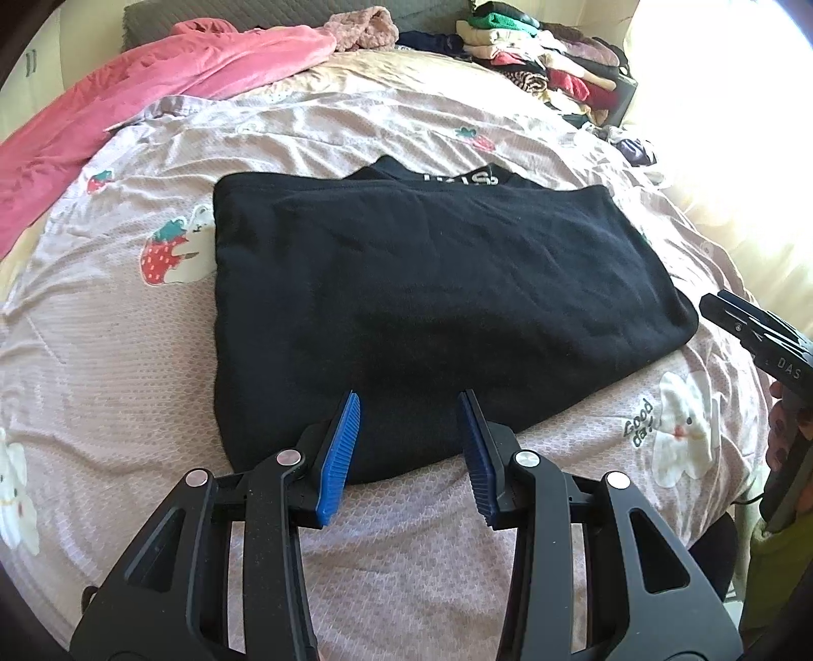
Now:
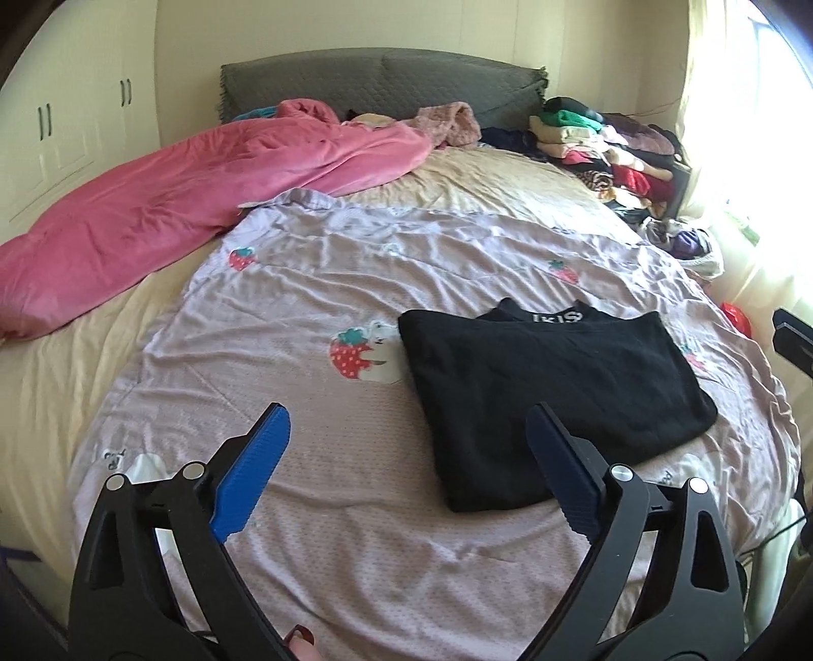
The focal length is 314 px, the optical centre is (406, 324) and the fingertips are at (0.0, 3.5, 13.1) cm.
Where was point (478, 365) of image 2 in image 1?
[315, 235]
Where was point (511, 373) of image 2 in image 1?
[373, 244]
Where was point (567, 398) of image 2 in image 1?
[475, 280]
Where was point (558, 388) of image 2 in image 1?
[456, 262]
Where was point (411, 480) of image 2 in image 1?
[204, 428]
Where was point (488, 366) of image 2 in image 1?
[332, 235]
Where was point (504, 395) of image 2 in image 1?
[354, 278]
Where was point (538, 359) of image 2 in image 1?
[423, 222]
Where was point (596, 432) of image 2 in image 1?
[530, 336]
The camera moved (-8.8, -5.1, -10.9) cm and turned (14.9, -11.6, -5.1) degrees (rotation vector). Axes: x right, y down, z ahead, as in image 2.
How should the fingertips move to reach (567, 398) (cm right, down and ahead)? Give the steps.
Match in image 1: (475, 280)
Lens distortion: too large to triangulate
Depth ≈ 28.7 cm
Right of the camera ≈ 16.7 cm
Down from the camera ≈ 7.6 cm
Offset = (right, down, depth) − fingertips = (16.7, 7.6, 28.7) − (0.0, 3.5, 13.1) = (16.7, 4.1, 15.6) cm
If I closed now, would that point be between the fingertips? no
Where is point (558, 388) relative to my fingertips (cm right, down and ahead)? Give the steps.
Match in image 1: (456, 262)
Lens distortion: too large to triangulate
Depth ≈ 29.7 cm
Right of the camera ≈ 16.0 cm
Down from the camera ≈ 6.7 cm
Offset = (right, down, depth) − fingertips = (16.0, 6.7, 29.7) − (0.0, 3.5, 13.1) = (16.0, 3.2, 16.6) cm
If I closed now, would that point be between the fingertips? no
